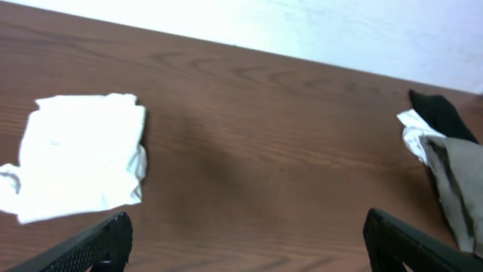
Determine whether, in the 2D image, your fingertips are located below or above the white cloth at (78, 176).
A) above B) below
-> B
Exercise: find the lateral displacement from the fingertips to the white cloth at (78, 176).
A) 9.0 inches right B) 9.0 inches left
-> B
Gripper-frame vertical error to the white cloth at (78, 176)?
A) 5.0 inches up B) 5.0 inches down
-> B
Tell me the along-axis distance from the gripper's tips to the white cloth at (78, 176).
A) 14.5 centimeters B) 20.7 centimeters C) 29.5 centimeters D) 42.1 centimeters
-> B
